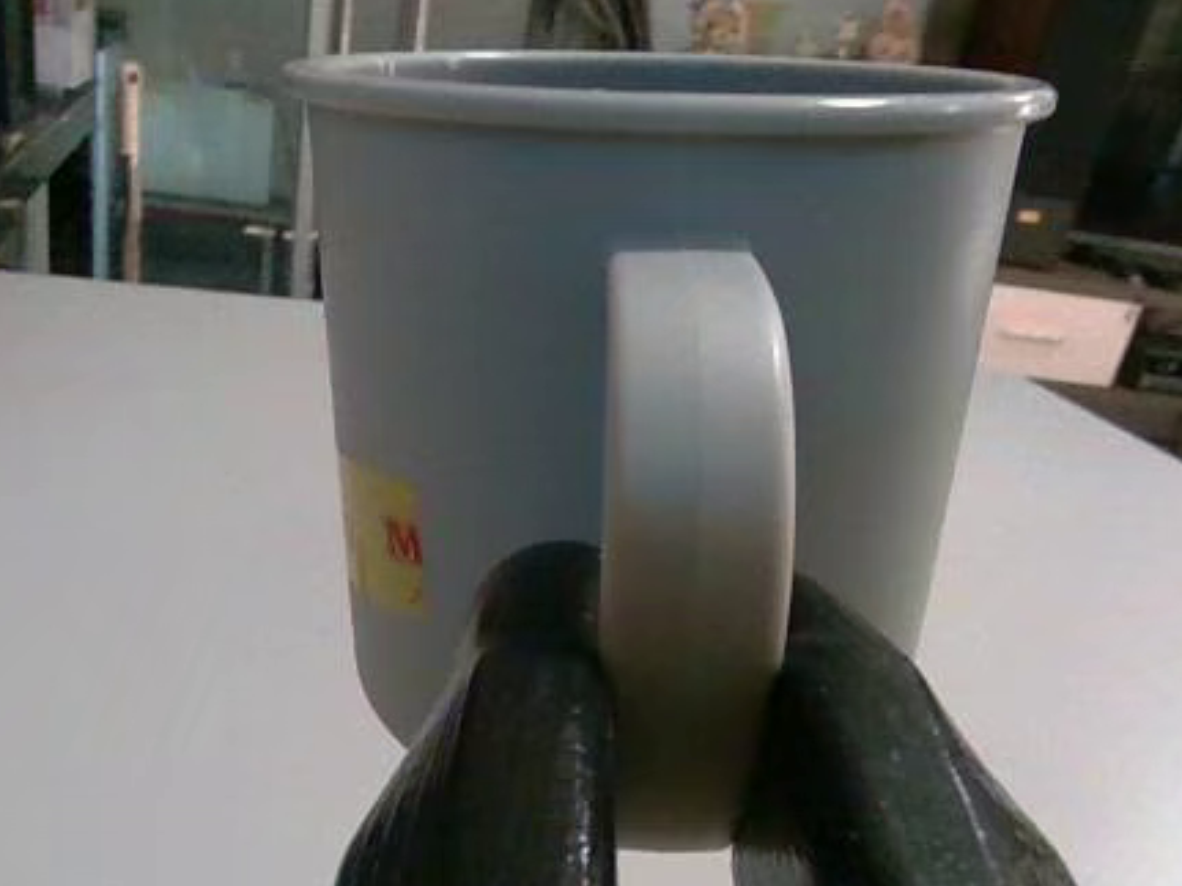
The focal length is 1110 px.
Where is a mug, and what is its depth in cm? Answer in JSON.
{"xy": [659, 303], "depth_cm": 8.2}
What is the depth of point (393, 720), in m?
0.144
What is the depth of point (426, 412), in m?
0.117
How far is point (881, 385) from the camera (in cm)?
11.5
